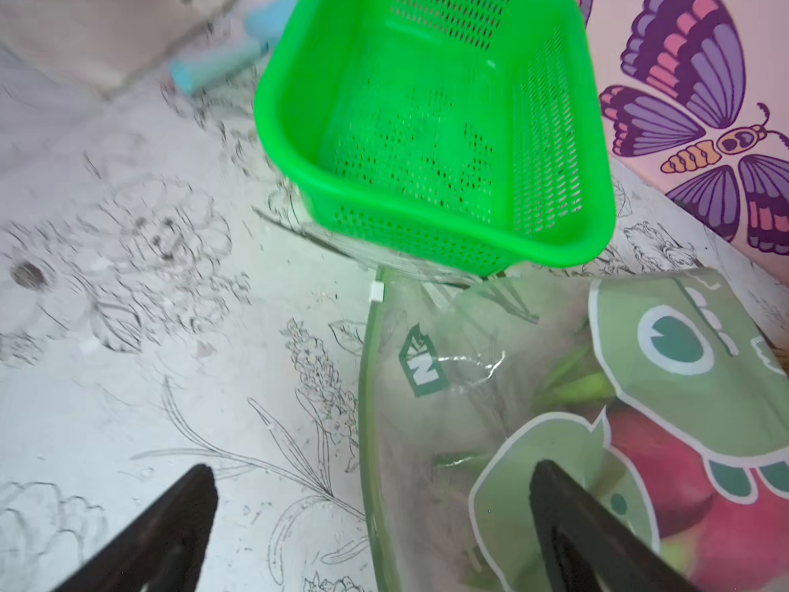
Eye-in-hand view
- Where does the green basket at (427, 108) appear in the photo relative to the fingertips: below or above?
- above
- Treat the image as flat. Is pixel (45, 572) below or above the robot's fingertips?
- below
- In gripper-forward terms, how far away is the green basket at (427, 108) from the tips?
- about 14.8 inches
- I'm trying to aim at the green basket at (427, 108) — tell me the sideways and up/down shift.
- 2.3 inches to the right, 3.3 inches up
